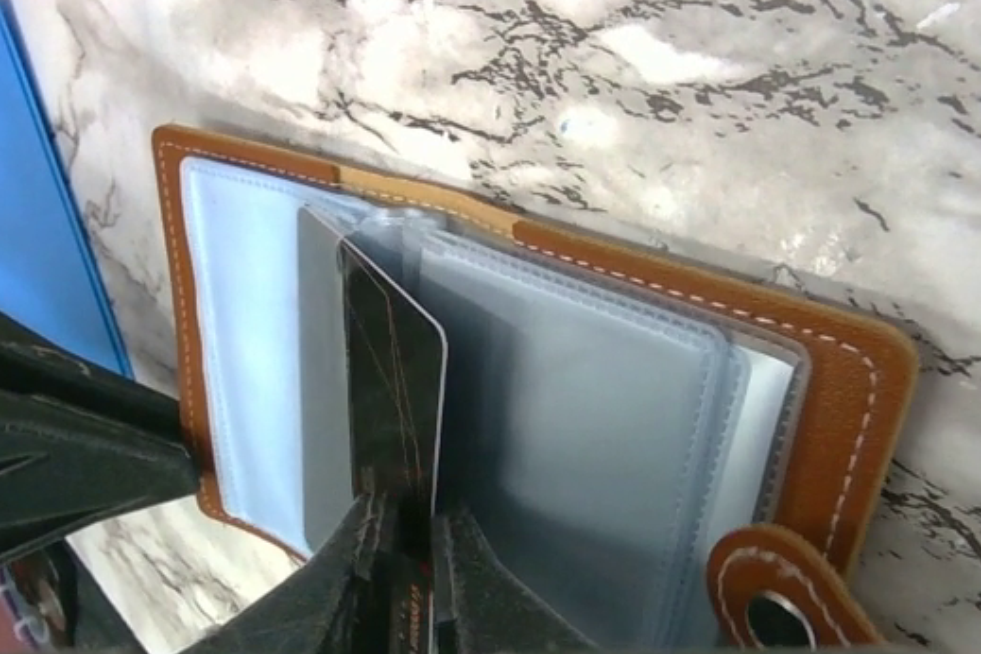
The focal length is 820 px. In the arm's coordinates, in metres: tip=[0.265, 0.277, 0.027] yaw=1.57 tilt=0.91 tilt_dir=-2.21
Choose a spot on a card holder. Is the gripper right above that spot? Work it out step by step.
Card holder: at (673, 411)
Spot straight below the gripper: (475, 484)
Gap right in the picture ≈ 0.046 m
Gap up in the picture ≈ 0.030 m
Picture right, in the arm's axes = (cos(yaw), sin(yaw)) = (cos(1.57), sin(1.57)) = (0.001, 1.000)
Picture up, in the arm's axes = (-sin(yaw), cos(yaw)) = (-1.000, 0.001)
Move = gap right · picture right + gap up · picture up = 0.046 · (0.001, 1.000) + 0.030 · (-1.000, 0.001) = (-0.030, 0.046) m
Goal = tip + move = (0.265, 0.277) + (-0.030, 0.046) = (0.235, 0.323) m
Distance to move = √((-0.030)² + 0.046²) = 0.055 m
Lined up (within 0.02 m)? 0.055 ≥ 0.02, so no
